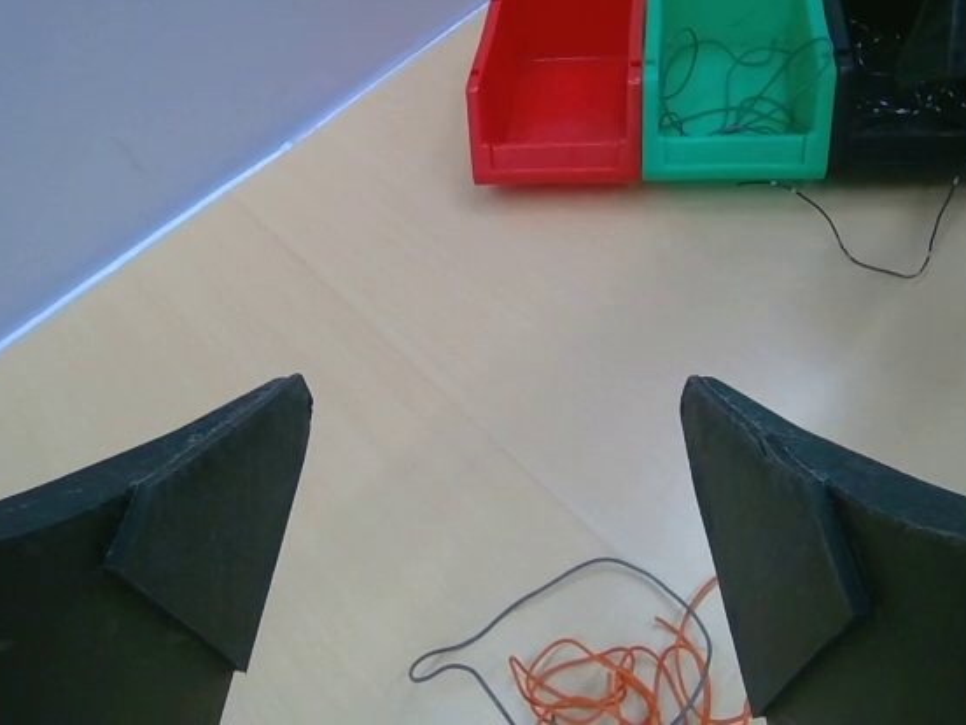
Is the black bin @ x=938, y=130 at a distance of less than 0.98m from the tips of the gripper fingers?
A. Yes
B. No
A

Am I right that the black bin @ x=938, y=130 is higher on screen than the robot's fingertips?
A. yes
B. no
A

